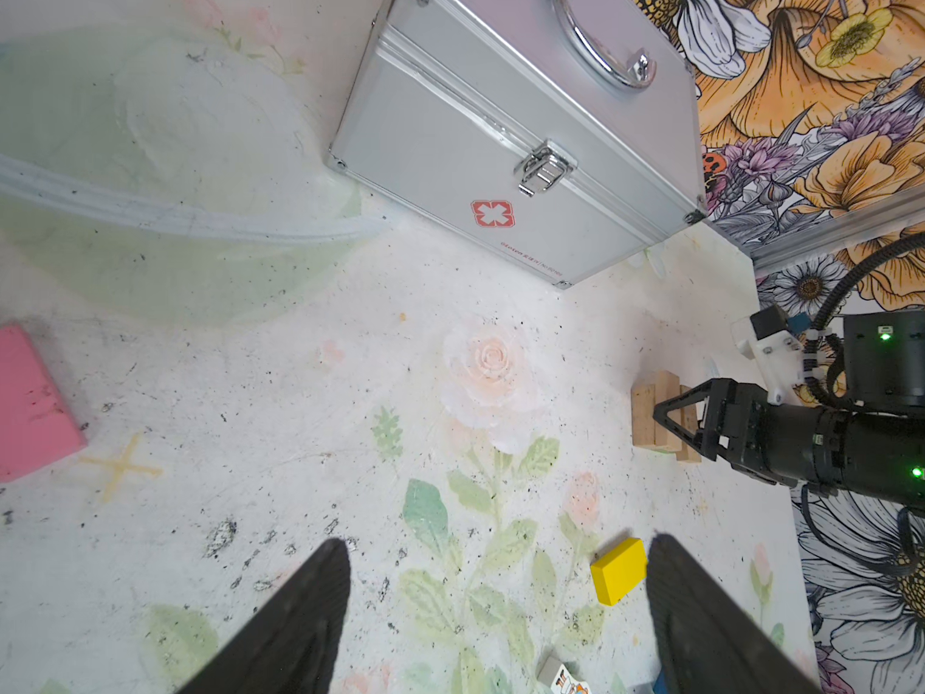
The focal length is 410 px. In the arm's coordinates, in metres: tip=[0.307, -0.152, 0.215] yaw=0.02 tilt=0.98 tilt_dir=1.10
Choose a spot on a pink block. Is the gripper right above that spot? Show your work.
Pink block: pixel (19, 389)
Going straight down, the gripper lands at: (302, 523)
Offset right in the picture ~ -0.131 m
Offset up in the picture ~ 0.058 m
Picture right, in the arm's axes = (cos(yaw), sin(yaw)) = (cos(0.02), sin(0.02)) = (1.000, 0.020)
Picture up, in the arm's axes = (-sin(yaw), cos(yaw)) = (-0.020, 1.000)
Move = offset right * picture right + offset up * picture up = -0.131 * (1.000, 0.020) + 0.058 * (-0.020, 1.000) = (-0.132, 0.055) m
Goal = tip + move = (0.307, -0.152) + (-0.132, 0.055) = (0.175, -0.097) m
Length of the move = sqrt((-0.132)**2 + 0.055**2) = 0.143 m
Lined up (within 0.02 m)? 0.143 >= 0.02, so no
